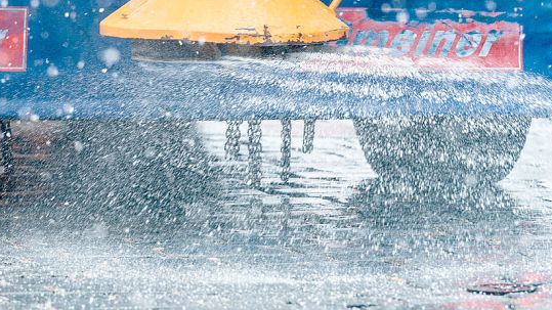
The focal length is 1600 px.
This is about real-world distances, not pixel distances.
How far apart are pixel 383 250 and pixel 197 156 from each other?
8.94 ft

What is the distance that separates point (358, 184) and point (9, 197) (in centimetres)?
153

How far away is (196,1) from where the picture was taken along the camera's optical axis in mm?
5961

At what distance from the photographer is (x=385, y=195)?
6.82m

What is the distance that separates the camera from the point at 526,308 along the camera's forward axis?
465 cm

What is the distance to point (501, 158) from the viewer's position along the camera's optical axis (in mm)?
7110

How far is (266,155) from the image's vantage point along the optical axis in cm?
818

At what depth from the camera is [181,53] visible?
5989mm

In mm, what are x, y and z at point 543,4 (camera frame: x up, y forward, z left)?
(611, 6443, -1085)

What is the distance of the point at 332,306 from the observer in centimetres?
469

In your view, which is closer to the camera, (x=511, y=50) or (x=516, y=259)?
(x=516, y=259)

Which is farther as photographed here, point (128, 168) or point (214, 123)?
point (214, 123)

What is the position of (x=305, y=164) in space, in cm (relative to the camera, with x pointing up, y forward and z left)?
(-4, 777, -14)

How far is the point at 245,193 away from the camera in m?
6.91

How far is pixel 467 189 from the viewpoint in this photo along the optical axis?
691 cm

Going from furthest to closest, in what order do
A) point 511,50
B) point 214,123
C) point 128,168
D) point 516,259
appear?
1. point 214,123
2. point 128,168
3. point 511,50
4. point 516,259

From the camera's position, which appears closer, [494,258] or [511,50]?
[494,258]

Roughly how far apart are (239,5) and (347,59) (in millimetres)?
575

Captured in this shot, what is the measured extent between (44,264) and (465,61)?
1.96 m

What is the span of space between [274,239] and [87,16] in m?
1.29

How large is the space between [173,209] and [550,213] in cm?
154

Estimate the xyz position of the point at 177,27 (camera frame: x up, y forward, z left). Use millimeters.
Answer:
(472, 5898, 362)

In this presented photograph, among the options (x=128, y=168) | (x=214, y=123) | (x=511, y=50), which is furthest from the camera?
(x=214, y=123)
